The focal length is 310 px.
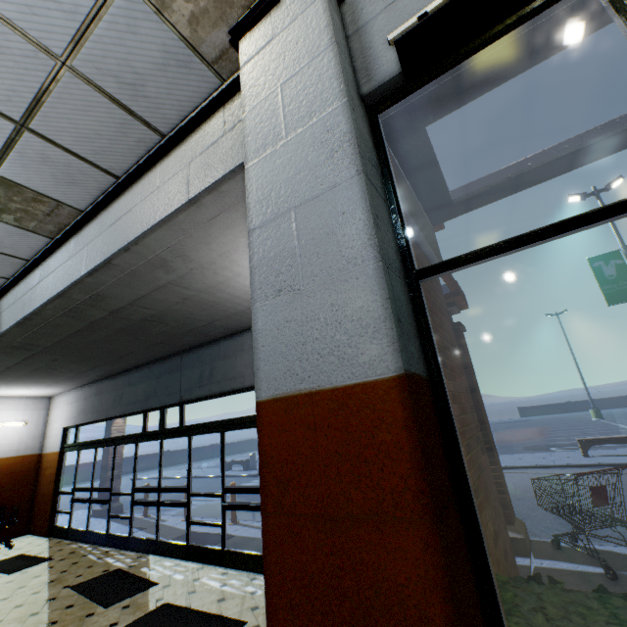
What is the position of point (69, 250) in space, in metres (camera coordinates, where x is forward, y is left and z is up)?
(4.04, 3.15, 0.81)

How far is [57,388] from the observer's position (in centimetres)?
945

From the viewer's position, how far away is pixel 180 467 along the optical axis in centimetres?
2830

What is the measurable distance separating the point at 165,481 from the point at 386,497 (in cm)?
2295

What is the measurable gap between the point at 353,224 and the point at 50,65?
118 inches

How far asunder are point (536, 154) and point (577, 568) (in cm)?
507

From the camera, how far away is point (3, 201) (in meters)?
3.73

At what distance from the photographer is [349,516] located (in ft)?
3.55

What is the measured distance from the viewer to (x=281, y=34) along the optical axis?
1988 mm

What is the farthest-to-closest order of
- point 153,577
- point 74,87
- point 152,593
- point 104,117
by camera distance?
point 153,577 > point 152,593 > point 104,117 > point 74,87

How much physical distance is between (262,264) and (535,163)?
2.49 meters

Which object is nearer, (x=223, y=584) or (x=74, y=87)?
(x=74, y=87)

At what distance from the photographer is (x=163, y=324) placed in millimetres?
5379

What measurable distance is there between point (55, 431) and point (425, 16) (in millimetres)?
13145

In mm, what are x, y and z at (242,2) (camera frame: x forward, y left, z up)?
(2258, 512, 2240)

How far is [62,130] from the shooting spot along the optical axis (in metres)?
3.00

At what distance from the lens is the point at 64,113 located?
112 inches

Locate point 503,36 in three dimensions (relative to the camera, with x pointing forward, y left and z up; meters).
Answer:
(1.56, -0.94, 1.38)

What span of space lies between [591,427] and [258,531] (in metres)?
25.0

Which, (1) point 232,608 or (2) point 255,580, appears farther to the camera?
(2) point 255,580

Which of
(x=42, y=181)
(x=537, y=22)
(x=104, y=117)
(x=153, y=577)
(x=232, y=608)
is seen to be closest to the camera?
(x=537, y=22)

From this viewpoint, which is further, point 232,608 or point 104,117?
point 232,608

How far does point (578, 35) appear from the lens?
1642mm
